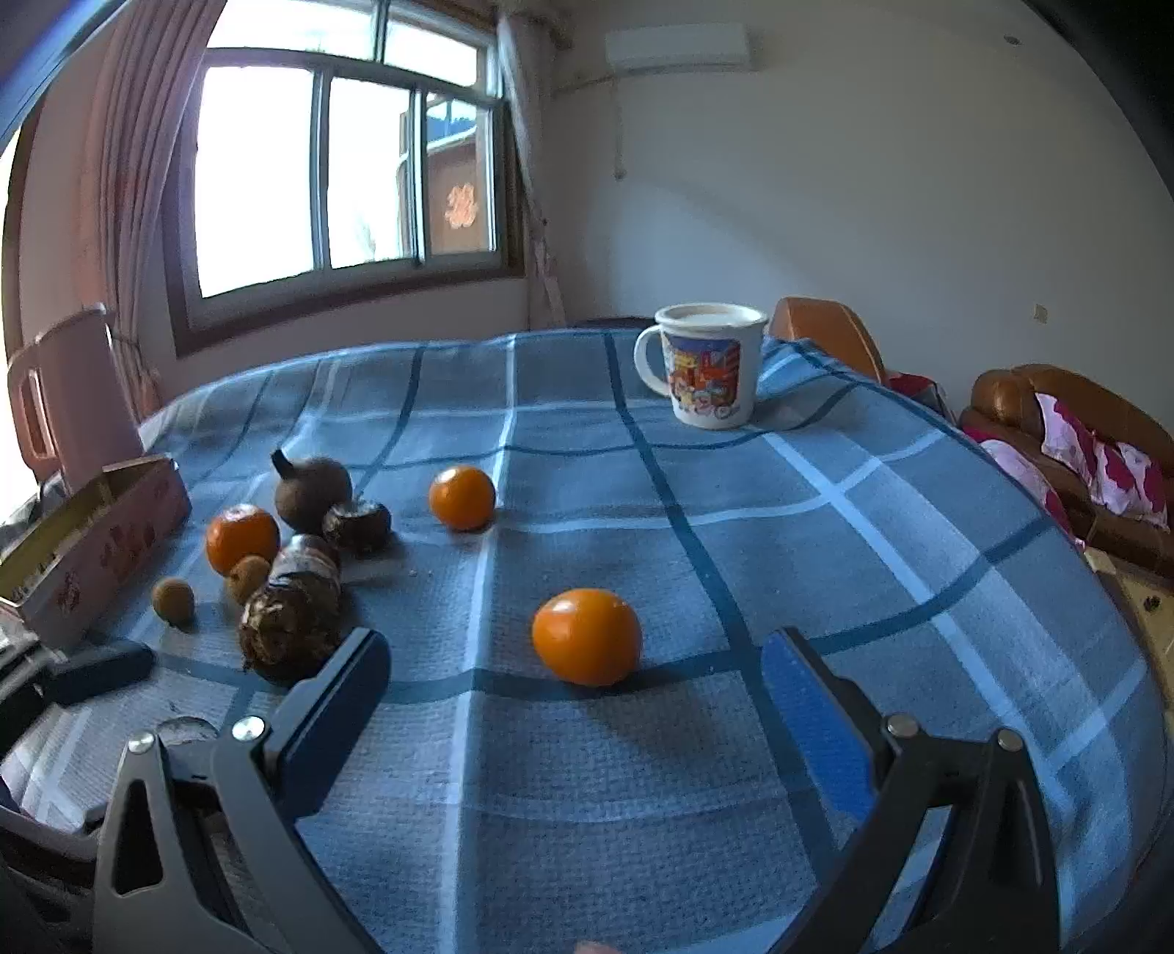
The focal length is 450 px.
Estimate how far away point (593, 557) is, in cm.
21.9
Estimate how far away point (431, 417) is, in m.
0.407
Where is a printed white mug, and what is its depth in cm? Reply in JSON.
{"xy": [711, 346], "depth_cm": 32.6}
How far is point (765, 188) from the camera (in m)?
1.759
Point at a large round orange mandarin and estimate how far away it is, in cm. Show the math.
Position in the image: (585, 634)
Edge pixels: (532, 637), (641, 637)
Size in the image = 641 - 532 = 109 px
True size ≈ 3.7 cm
Depth = focal length * true size / size in the image = 450 * 3.7 / 109 = 15.3 cm
